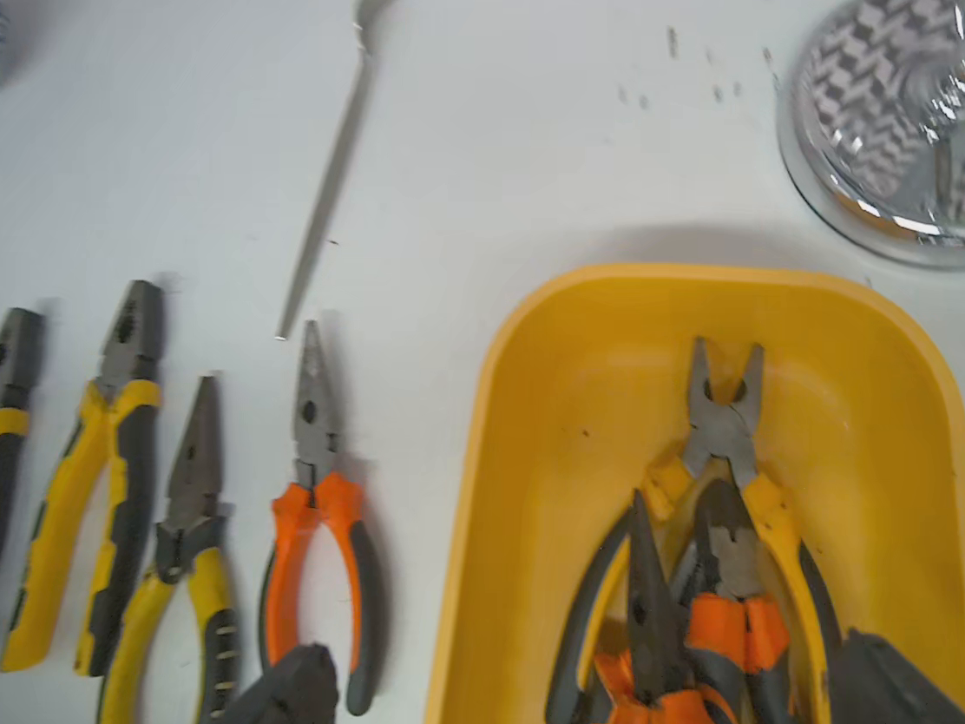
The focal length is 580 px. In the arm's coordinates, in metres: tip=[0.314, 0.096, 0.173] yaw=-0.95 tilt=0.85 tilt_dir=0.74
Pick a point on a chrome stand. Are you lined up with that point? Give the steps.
Chrome stand: pixel (950, 108)
Where the gripper would land if it went straight down: (599, 615)
Offset right in the image ≈ 0.169 m
Offset up in the image ≈ 0.205 m
Image right, in the arm's axes = (cos(yaw), sin(yaw)) = (cos(-0.95), sin(-0.95)) = (0.582, -0.813)
Image up, in the arm's axes = (-sin(yaw), cos(yaw)) = (0.813, 0.582)
Move = offset right × image right + offset up × image up = 0.169 × (0.582, -0.813) + 0.205 × (0.813, 0.582) = (0.265, -0.018) m
Target = tip + move = (0.314, 0.096) + (0.265, -0.018) = (0.579, 0.078) m
Length of the move = √(0.265² + (-0.018)²) = 0.266 m
Lined up (within 0.02 m)? 0.266 ≥ 0.02, so no
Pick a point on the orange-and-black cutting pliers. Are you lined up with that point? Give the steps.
Orange-and-black cutting pliers: pixel (320, 499)
Where the gripper would land if it went straight down: (599, 615)
Offset right in the image ≈ -0.123 m
Offset up in the image ≈ 0.041 m
Image right, in the arm's axes = (cos(yaw), sin(yaw)) = (cos(-0.95), sin(-0.95)) = (0.582, -0.813)
Image up, in the arm's axes = (-sin(yaw), cos(yaw)) = (0.813, 0.582)
Move = offset right × image right + offset up × image up = -0.123 × (0.582, -0.813) + 0.041 × (0.813, 0.582) = (-0.038, 0.124) m
Target = tip + move = (0.314, 0.096) + (-0.038, 0.124) = (0.276, 0.220) m
Length of the move = √((-0.038)² + 0.124²) = 0.130 m
Lined up (within 0.02 m)? 0.130 ≥ 0.02, so no
